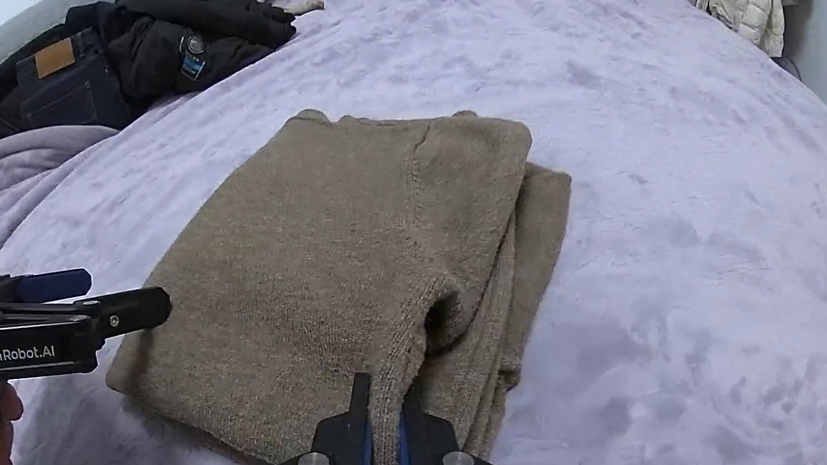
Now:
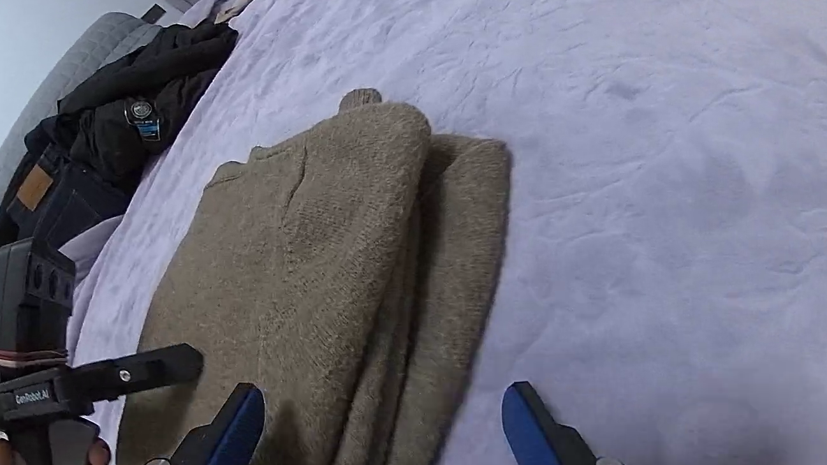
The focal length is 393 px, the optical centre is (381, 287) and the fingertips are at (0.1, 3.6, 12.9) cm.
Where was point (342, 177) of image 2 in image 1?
[470, 145]
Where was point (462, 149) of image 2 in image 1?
[541, 172]
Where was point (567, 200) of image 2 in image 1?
[603, 215]
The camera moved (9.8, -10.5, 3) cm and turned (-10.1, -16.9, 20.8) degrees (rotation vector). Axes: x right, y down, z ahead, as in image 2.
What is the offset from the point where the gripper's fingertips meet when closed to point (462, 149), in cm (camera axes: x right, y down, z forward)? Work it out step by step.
Same point in image 1: (541, 172)
Lens distortion: too large to triangulate
Estimated depth ~ 15.4 cm
Right of the camera ~ 3.4 cm
Down from the camera ~ -5.7 cm
Offset = (right, down, depth) - fingertips = (3.4, -5.7, 15.4) - (0.1, 3.6, 12.9) = (3.3, -9.3, 2.5) cm
Between the fingers? no
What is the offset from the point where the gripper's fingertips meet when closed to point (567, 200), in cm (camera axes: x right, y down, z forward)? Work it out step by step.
Same point in image 1: (603, 215)
Lens distortion: too large to triangulate
Estimated depth ~ 12.4 cm
Right of the camera ~ 6.5 cm
Down from the camera ~ -3.0 cm
Offset = (right, down, depth) - fingertips = (6.5, -3.0, 12.4) - (0.1, 3.6, 12.9) = (6.4, -6.6, -0.5) cm
Between the fingers? no
